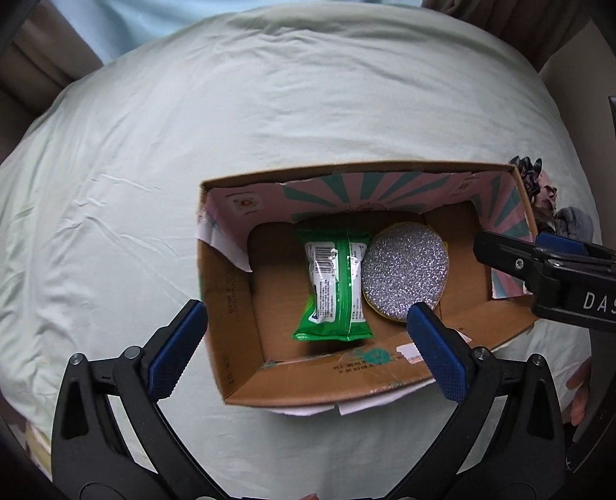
Input: Work out how far point (136,222) is from the camera's viewpoint.
Output: It's 9.9 in away.
Input: how far is it the bedsheet at (269,114) to the open cardboard box at (234,307)
Output: 9.5 in or so.
Input: Where along the depth axis is the green wipes packet at (330,285), counting from the camera?
Output: It's about 8.1 in away.
Input: Let me know the depth of the round silver glitter pouch at (403,273).
Output: Its depth is about 8.9 in.
Input: How far is it from the round silver glitter pouch at (403,273) over to the green wipes packet at (330,285)?
Output: About 3.1 in, straight-line.
Input: Which is closer to where the photo was taken from, point (405,309) or the open cardboard box at (234,307)?
Output: The open cardboard box at (234,307) is nearer the lens.
